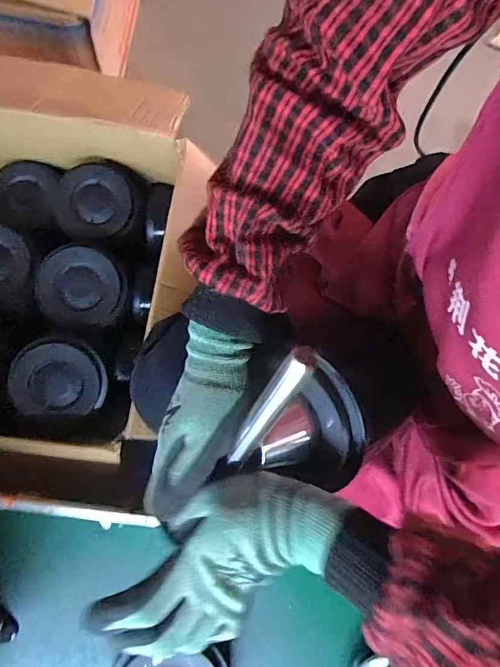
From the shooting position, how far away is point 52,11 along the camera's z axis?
1052mm

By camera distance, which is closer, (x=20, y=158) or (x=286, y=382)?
(x=286, y=382)

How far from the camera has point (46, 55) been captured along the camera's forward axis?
118.1 centimetres

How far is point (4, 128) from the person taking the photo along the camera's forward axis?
62.9 centimetres

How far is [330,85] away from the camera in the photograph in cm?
27.1

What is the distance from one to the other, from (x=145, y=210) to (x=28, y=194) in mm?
194

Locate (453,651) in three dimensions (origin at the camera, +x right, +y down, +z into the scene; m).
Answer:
(0.100, 0.156, 0.212)

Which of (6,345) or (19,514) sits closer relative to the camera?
(19,514)

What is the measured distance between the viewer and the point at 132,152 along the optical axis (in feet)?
2.18

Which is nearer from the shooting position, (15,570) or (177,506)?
(177,506)

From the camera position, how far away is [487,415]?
291 millimetres

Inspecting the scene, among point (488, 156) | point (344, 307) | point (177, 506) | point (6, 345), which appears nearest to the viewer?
point (488, 156)

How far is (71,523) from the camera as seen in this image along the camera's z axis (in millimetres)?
480

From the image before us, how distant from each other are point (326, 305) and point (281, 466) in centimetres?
18.1

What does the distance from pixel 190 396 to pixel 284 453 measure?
8.3 centimetres

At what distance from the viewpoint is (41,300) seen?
606 millimetres

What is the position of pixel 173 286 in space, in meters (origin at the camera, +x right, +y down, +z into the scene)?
(-0.102, -0.063, 0.576)

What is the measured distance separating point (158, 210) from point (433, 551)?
23.80 inches

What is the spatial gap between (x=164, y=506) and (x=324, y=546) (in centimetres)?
11.1

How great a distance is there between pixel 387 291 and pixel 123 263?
0.42 metres

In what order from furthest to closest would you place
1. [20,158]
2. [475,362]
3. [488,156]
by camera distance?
[20,158] > [475,362] > [488,156]

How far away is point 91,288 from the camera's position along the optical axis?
61.7 cm

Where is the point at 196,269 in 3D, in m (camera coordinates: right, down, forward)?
(-0.037, -0.045, 0.301)
